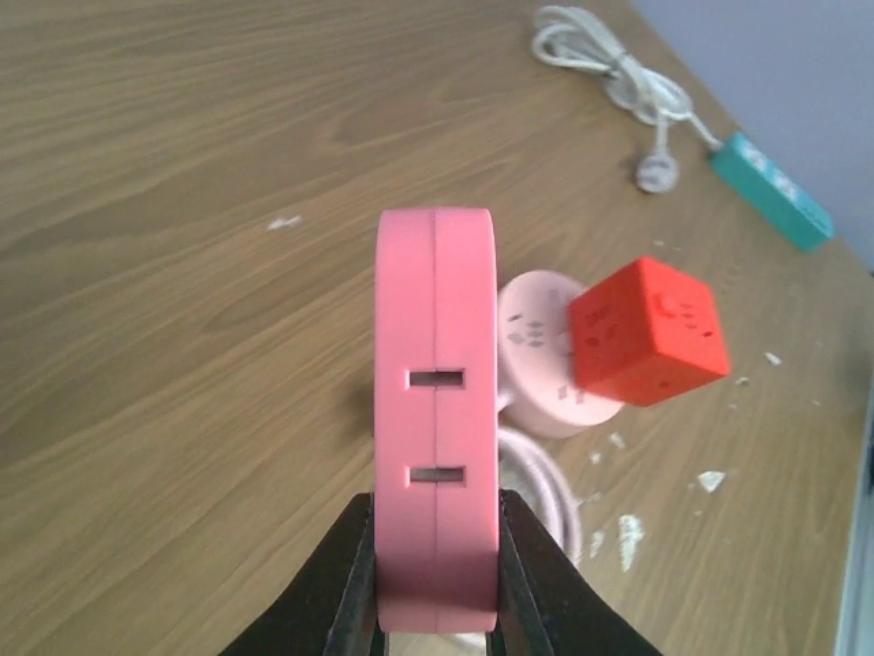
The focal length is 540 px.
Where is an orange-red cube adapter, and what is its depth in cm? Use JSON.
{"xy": [647, 342], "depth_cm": 26.7}
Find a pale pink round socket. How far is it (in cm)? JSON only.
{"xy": [551, 406], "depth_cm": 29.4}
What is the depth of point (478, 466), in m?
0.069
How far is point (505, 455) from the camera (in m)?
0.298
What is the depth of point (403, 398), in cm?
6.9
